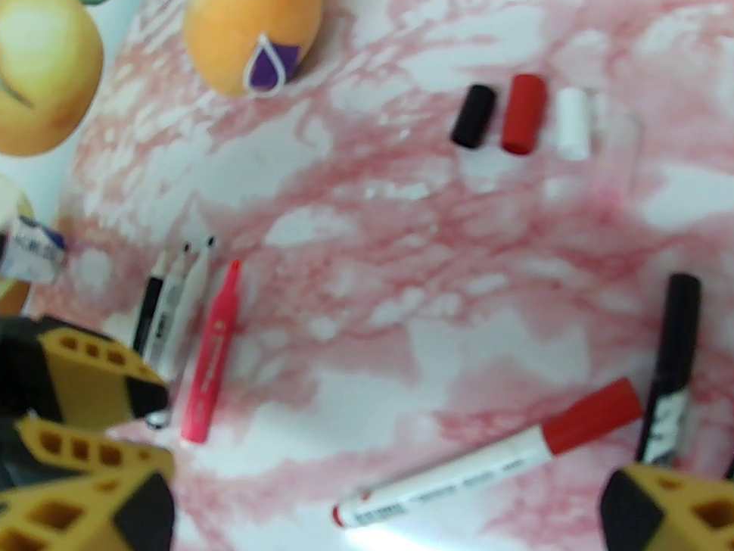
To put the red cap at column 614, row 406 dead centre, is aiming the camera a bit more to the right the correct fix? -> yes
Because of the red cap at column 614, row 406, which side of the frame is the safe lane, right or left? -> left
